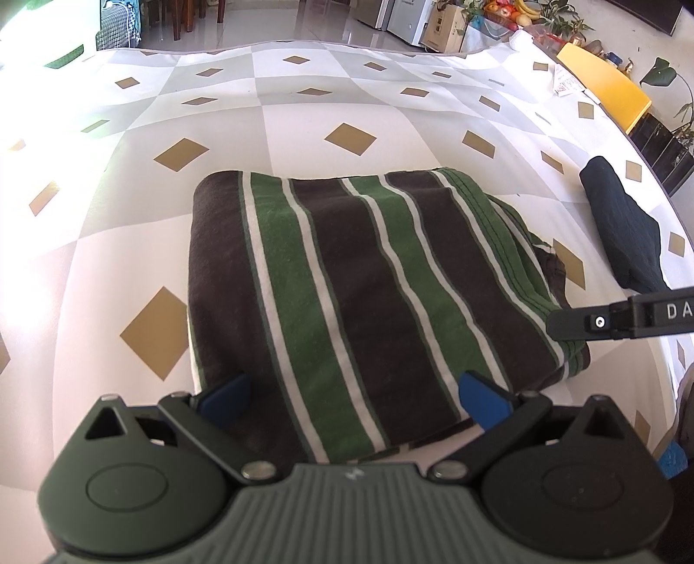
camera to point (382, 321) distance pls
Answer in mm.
Roughly 165 mm.
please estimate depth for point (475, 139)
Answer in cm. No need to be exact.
The depth is 36 cm.
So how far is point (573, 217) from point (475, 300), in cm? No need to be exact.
Somewhere around 27 cm.
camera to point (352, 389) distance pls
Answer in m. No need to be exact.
About 0.15 m.
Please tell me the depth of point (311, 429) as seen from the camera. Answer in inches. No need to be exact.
I'd say 5 in.
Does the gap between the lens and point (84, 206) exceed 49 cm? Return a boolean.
False
